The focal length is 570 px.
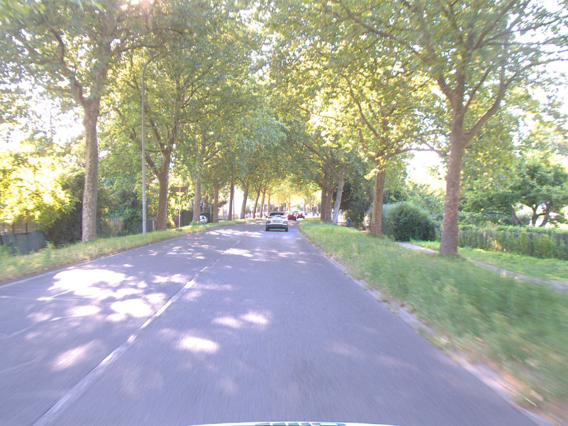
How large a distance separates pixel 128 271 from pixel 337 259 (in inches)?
273

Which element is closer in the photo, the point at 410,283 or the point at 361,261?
the point at 410,283

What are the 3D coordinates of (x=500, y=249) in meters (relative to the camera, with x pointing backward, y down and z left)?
(-37.78, 2.25, -14.11)

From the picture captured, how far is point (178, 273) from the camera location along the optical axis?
13.8m

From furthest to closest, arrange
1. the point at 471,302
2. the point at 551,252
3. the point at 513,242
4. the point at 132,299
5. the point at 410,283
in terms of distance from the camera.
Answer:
the point at 513,242
the point at 551,252
the point at 132,299
the point at 410,283
the point at 471,302

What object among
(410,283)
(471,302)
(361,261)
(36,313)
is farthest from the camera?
(361,261)

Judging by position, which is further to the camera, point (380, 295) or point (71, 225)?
point (71, 225)

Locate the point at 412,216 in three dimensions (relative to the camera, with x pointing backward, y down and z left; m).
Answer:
(-48.84, 0.27, -10.90)

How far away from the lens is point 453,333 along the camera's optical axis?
23.1 ft

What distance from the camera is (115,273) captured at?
44.5 feet

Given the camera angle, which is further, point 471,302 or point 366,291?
point 366,291

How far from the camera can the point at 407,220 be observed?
160ft

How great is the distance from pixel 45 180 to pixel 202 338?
27724 mm

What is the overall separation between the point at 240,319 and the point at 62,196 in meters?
26.8

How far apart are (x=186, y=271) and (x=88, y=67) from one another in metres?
8.65

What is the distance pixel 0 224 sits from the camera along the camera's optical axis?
30.8 m

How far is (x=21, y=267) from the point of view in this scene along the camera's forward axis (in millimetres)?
13295

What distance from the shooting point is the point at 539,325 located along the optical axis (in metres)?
6.25

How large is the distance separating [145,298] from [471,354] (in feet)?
18.8

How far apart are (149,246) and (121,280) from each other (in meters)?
11.6

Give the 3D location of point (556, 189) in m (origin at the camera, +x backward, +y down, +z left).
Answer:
(-38.88, -1.50, -18.25)

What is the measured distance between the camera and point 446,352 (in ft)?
20.8

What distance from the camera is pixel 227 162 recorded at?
60.4 metres
